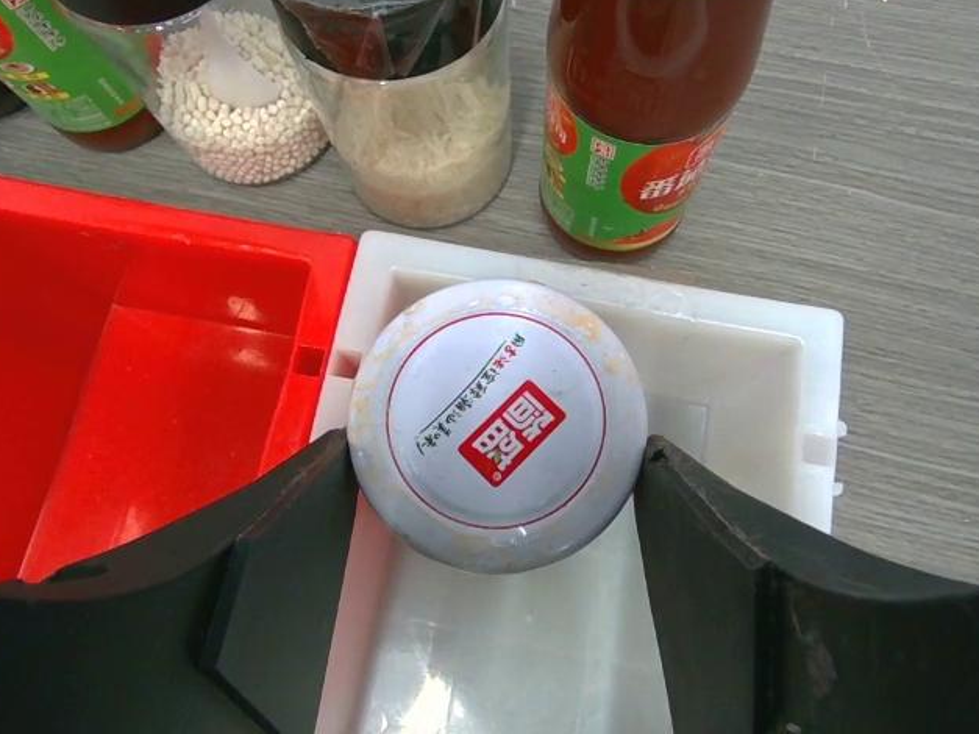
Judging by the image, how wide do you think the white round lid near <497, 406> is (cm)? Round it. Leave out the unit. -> 6
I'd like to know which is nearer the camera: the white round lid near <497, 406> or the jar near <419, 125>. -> white round lid
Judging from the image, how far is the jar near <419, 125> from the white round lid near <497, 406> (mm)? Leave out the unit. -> 99
